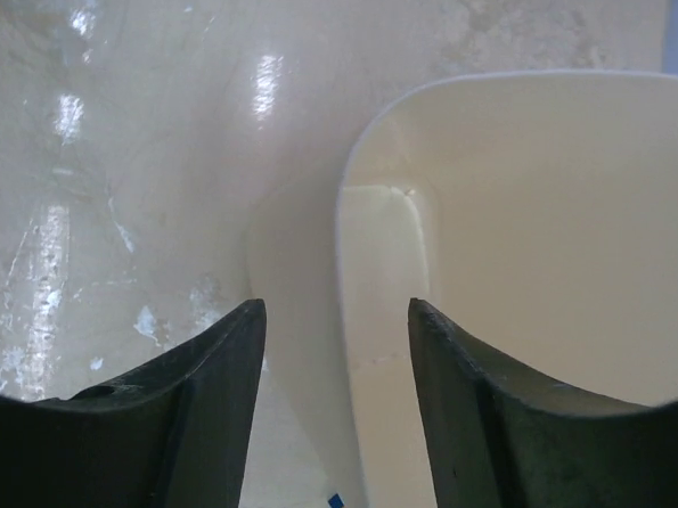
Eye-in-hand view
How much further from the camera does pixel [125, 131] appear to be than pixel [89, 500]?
about 30.0 cm
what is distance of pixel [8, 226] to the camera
about 32.9 cm
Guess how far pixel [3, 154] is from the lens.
about 32.7 cm
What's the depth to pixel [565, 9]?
about 50.3 cm
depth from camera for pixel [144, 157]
about 35.9 cm
